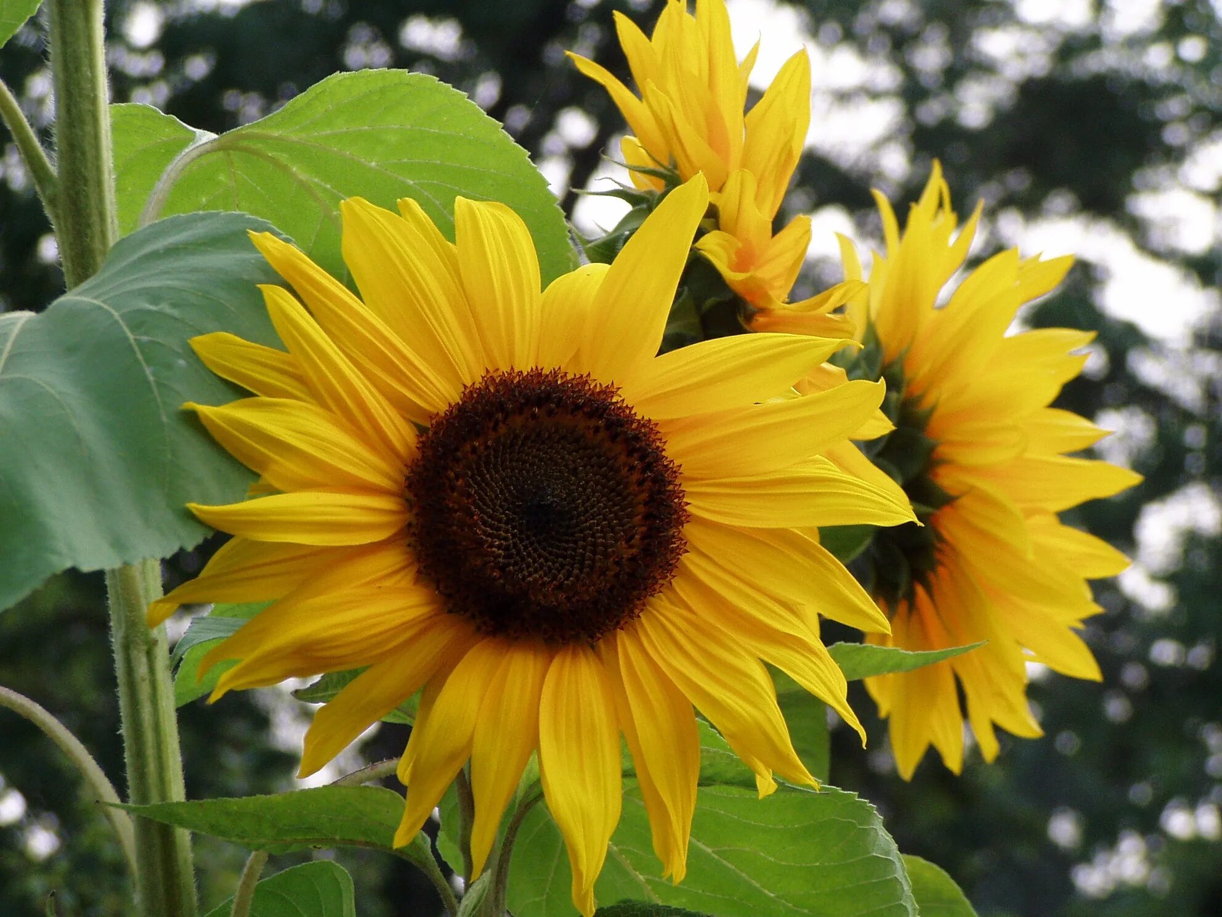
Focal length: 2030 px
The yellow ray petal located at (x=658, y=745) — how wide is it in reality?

1.8cm

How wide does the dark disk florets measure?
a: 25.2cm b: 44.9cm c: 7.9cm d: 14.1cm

c: 7.9cm

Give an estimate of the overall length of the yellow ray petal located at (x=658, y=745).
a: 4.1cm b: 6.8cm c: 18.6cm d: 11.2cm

b: 6.8cm

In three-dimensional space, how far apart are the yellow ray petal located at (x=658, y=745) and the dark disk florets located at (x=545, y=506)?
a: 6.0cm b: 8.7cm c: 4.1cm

b: 8.7cm

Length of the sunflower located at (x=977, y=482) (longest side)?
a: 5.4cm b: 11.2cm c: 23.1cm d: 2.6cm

c: 23.1cm

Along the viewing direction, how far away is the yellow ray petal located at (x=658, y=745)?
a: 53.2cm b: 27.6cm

a: 53.2cm

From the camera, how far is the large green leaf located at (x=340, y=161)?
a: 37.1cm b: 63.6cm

b: 63.6cm

